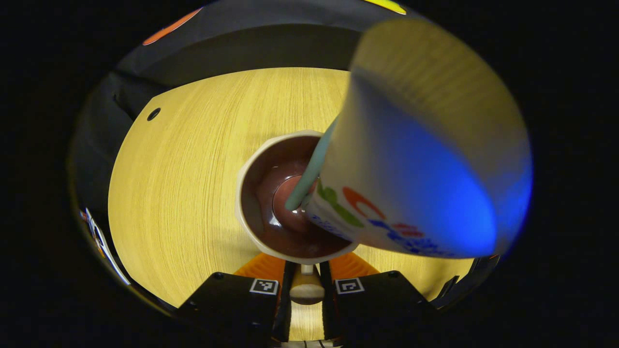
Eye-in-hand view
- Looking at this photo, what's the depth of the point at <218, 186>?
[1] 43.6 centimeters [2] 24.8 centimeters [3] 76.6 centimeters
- [2] 24.8 centimeters
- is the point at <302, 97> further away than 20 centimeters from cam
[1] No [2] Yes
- [2] Yes
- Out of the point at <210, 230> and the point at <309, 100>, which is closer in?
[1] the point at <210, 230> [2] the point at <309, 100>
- [1] the point at <210, 230>
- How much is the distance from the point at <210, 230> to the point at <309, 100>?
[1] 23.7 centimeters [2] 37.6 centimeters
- [2] 37.6 centimeters
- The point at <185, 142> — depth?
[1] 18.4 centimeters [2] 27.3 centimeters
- [2] 27.3 centimeters
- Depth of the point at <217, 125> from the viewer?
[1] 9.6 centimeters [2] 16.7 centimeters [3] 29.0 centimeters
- [3] 29.0 centimeters
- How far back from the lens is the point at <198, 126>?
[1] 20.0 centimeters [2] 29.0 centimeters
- [2] 29.0 centimeters
